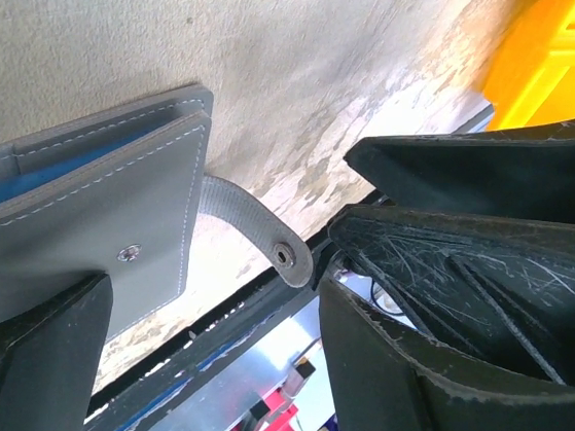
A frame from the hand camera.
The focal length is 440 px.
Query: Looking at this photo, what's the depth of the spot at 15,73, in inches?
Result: about 3.3 in
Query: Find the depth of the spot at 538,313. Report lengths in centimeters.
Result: about 13.5 cm
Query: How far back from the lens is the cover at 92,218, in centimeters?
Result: about 10.9 cm
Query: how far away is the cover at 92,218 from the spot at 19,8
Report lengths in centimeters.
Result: about 5.1 cm
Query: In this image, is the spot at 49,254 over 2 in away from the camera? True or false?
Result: true
